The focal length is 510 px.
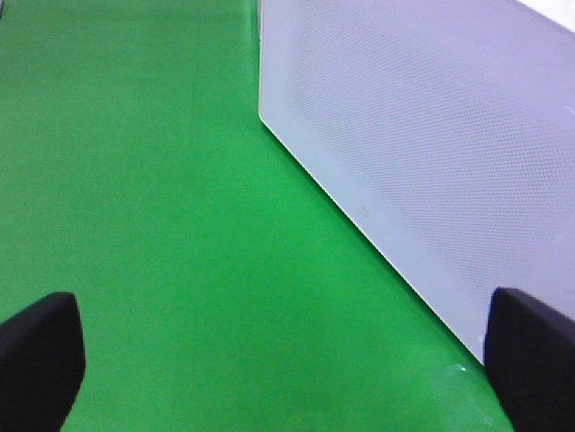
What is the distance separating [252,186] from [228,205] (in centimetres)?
3.2

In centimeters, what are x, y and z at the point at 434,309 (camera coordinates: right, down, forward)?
(11.8, 7.5, 41.8)

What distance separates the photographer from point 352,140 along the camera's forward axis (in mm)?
417

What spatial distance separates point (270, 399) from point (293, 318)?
0.066 m

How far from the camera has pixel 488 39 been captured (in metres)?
0.272

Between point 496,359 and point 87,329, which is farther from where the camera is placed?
point 87,329

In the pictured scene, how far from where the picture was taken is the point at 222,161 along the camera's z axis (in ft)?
1.712

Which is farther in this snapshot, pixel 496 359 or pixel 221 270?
pixel 221 270

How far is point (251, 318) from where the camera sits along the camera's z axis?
1.363ft

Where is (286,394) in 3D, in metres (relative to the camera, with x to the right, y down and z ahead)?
(0.000, 0.129, 0.379)

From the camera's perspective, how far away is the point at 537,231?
29.6 centimetres

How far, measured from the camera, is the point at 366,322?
417 mm

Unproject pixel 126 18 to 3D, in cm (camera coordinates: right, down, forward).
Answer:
(-21.6, -26.4, 67.8)

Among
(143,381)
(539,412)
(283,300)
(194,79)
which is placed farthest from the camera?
(194,79)

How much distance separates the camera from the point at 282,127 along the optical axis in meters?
0.512

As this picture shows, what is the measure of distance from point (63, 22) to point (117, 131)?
0.233 meters

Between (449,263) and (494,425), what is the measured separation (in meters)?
0.116

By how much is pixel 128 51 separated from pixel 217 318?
1.268 feet

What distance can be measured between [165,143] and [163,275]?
0.161 metres

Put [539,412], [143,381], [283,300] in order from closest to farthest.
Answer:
[539,412] < [143,381] < [283,300]

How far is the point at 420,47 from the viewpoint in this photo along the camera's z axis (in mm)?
313

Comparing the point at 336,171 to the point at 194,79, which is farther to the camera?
the point at 194,79

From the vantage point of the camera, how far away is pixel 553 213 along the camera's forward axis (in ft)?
0.924
